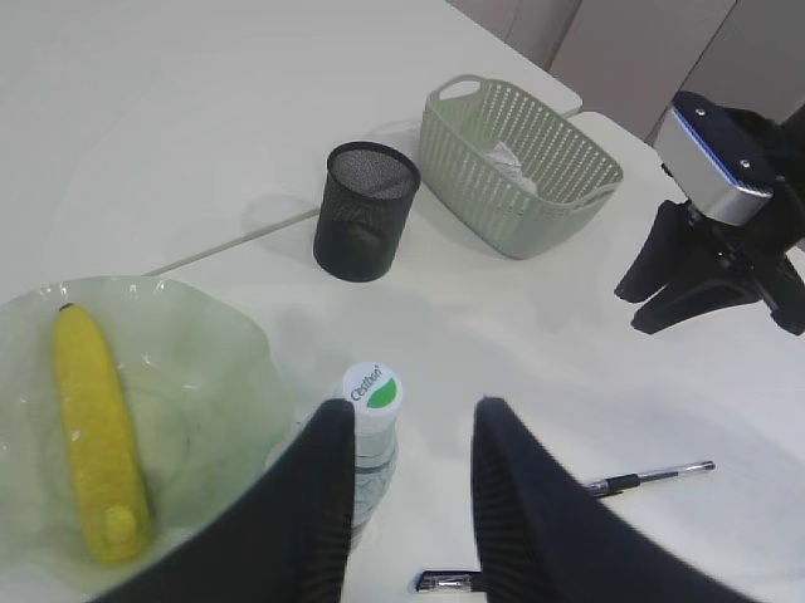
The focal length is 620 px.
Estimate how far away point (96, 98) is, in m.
0.677
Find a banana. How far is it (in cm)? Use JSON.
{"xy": [94, 434], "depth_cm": 38.2}
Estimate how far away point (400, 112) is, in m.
0.813
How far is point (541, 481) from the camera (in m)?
0.086
